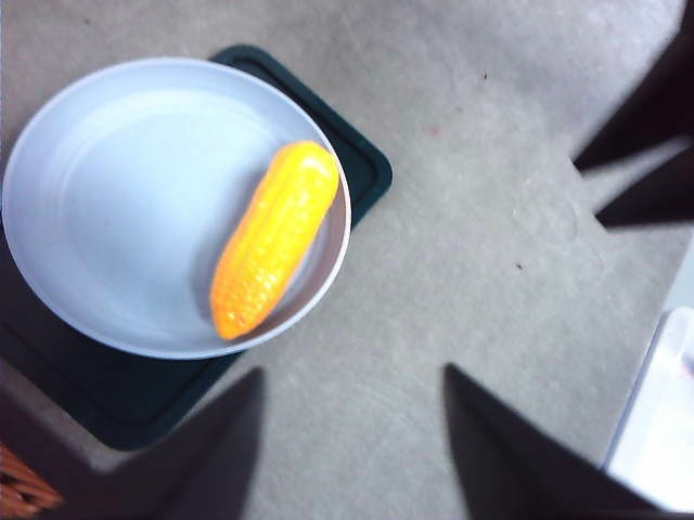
Check whether the width of the corn @ column 273, row 239 is under 0.1 m. Return a boolean.
Answer: True
Could you tell me how far apart the plate @ column 107, row 183 and the corn @ column 273, row 239 really are?
Answer: 0.120 m
What's the end-to-end length of the corn @ column 273, row 239?
Answer: 0.132 m
